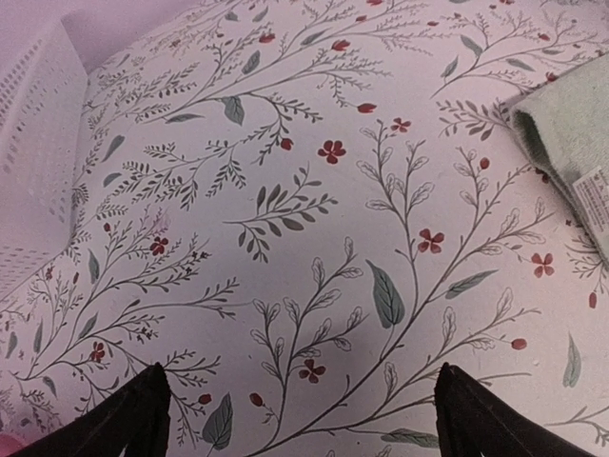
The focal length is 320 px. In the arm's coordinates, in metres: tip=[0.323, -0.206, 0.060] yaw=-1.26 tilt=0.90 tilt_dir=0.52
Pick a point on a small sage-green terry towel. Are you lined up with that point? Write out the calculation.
Small sage-green terry towel: at (561, 123)
Where the gripper would land if it went straight down: (332, 378)
Gap right in the picture ≈ 0.145 m
Gap up in the picture ≈ 0.119 m
Picture right, in the arm's axes = (cos(yaw), sin(yaw)) = (cos(-1.26), sin(-1.26)) = (0.306, -0.952)
Picture up, in the arm's axes = (-sin(yaw), cos(yaw)) = (0.952, 0.306)
Move = gap right × picture right + gap up × picture up = 0.145 × (0.306, -0.952) + 0.119 × (0.952, 0.306) = (0.158, -0.102) m
Goal = tip + move = (0.323, -0.206) + (0.158, -0.102) = (0.481, -0.308) m
Length of the move = √(0.158² + (-0.102)²) = 0.188 m
Lined up (within 0.02 m)? 0.188 ≥ 0.02, so no
